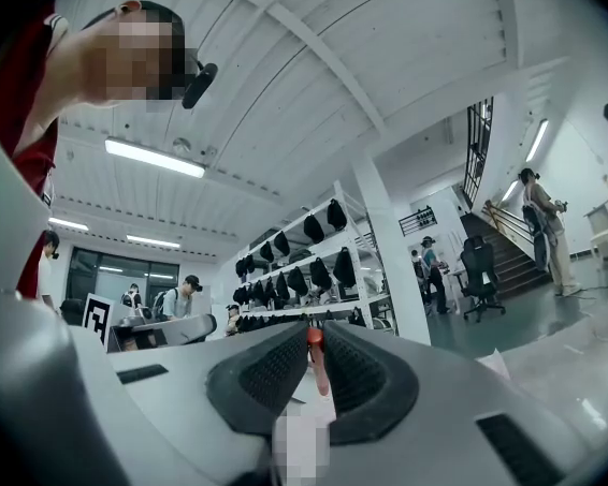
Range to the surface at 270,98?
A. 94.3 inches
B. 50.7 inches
B
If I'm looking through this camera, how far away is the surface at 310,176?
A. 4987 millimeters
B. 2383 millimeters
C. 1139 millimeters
B
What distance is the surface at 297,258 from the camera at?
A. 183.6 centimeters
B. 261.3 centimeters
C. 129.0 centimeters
A
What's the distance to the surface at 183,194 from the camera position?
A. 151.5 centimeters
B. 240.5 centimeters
B
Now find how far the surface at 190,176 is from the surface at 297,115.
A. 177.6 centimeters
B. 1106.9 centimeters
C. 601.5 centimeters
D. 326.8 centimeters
A
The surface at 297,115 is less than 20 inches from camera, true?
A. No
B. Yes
A
